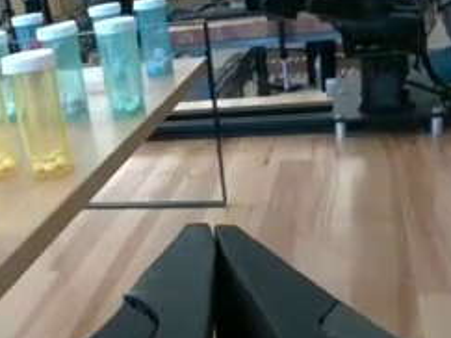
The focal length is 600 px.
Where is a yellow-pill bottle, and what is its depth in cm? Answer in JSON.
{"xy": [28, 67], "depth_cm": 29.0}
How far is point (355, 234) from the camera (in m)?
0.490
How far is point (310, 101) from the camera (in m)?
0.816
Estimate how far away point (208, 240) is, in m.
0.097
